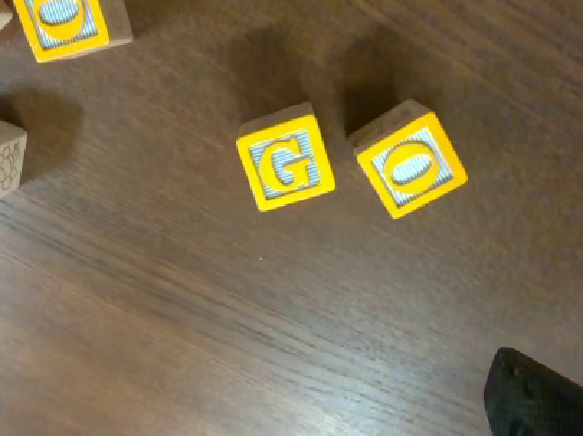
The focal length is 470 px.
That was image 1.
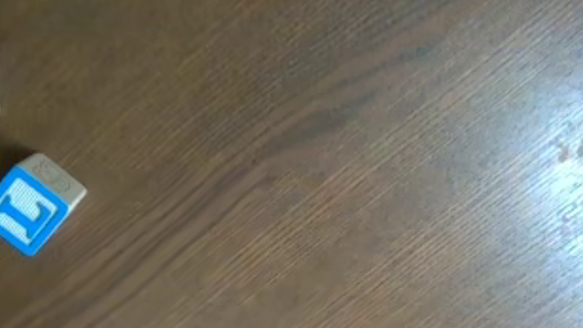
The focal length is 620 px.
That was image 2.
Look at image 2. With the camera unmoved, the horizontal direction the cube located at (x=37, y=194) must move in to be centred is right.
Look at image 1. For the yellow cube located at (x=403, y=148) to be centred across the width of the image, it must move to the left.
